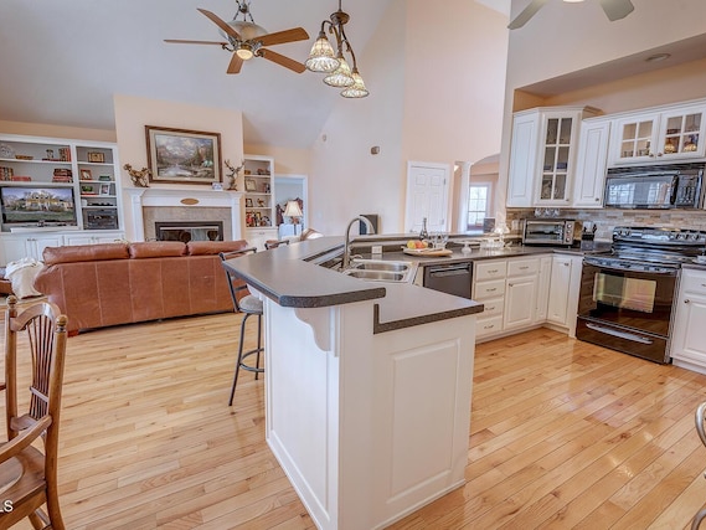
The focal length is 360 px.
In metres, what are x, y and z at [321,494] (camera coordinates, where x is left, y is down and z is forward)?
(0.13, 0.94, 1.47)

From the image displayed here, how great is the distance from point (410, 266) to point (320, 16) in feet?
17.1

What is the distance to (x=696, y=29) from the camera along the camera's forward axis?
2824mm

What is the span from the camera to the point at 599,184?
3.75m

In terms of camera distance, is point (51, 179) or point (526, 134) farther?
point (51, 179)

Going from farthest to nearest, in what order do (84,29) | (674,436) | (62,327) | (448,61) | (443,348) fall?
1. (448,61)
2. (84,29)
3. (674,436)
4. (443,348)
5. (62,327)

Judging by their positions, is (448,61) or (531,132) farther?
(448,61)

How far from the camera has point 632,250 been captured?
3635mm

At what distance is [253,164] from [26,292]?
4.98 meters

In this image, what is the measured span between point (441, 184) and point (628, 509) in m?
5.65

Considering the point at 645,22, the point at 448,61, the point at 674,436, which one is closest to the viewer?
the point at 674,436

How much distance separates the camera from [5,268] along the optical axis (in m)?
5.06

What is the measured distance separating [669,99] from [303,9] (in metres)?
5.00

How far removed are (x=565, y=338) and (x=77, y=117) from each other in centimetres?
847

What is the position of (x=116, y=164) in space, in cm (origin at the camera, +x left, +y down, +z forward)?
(447, -189, 668)

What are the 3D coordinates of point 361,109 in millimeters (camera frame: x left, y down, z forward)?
(-163, -2975, 6903)

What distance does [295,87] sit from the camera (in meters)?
6.98

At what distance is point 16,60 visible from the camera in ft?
17.2

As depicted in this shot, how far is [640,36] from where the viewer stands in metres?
3.13

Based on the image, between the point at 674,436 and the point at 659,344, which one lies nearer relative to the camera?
the point at 674,436

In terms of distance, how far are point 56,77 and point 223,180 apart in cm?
294

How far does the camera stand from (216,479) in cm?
177

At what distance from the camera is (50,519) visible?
3.63 feet
